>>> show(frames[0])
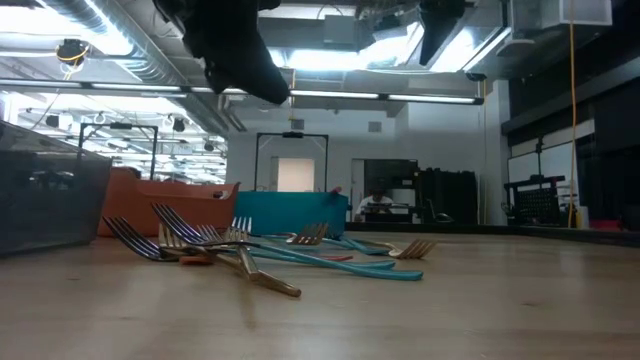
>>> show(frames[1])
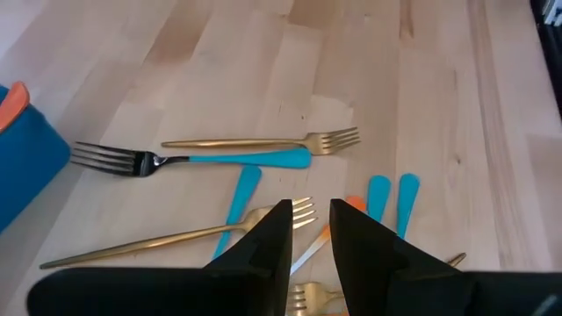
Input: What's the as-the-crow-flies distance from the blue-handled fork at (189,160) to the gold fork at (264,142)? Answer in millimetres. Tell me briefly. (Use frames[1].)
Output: Straight line: 72mm.
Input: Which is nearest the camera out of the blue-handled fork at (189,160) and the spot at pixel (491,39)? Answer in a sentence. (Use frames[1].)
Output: That's the blue-handled fork at (189,160).
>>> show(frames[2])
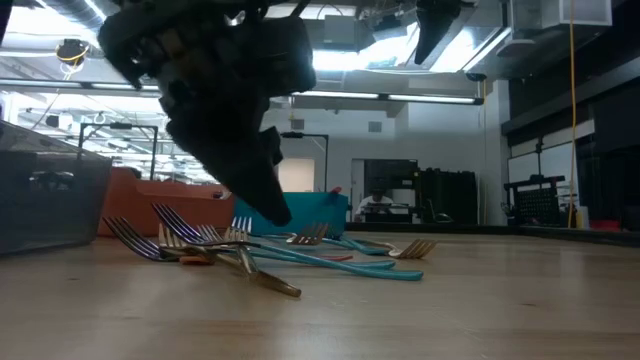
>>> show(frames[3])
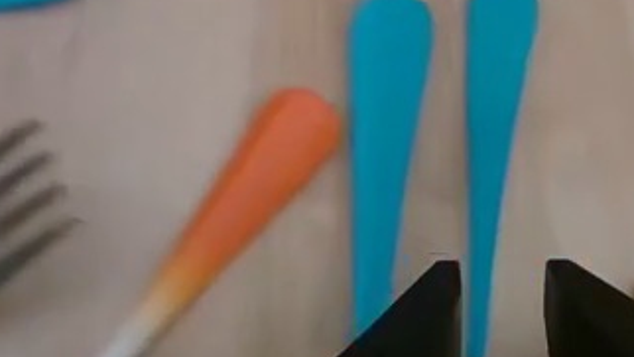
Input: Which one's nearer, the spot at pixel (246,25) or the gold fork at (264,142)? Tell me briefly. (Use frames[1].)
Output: The gold fork at (264,142), I think.
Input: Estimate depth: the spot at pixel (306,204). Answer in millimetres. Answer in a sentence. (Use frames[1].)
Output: The camera is 253mm from the spot at pixel (306,204).
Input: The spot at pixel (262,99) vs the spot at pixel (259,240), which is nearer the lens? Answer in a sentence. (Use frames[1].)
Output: The spot at pixel (259,240) is closer to the camera.
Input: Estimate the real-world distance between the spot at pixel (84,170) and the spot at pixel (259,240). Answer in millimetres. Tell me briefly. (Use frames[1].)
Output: Straight line: 251mm.
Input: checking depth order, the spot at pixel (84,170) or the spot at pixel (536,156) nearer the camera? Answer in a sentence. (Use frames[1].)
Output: The spot at pixel (84,170) is closer to the camera.
